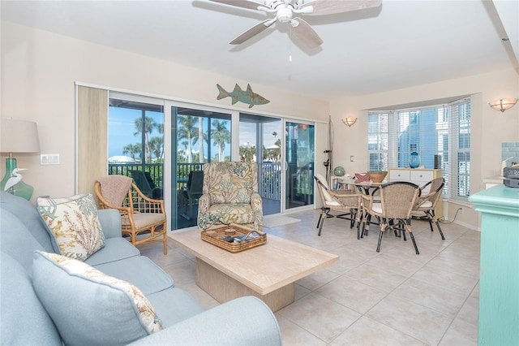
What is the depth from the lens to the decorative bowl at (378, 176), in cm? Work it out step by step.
Edge pixels: (366, 173), (387, 173)
Real span across the view ~ 33.2 cm
Span in pixels = 387 - 366 = 21 px
Focal length ~ 270 px
Distance = focal length * real span / span in pixels = 270 * 33.2 / 21 = 426.9 cm
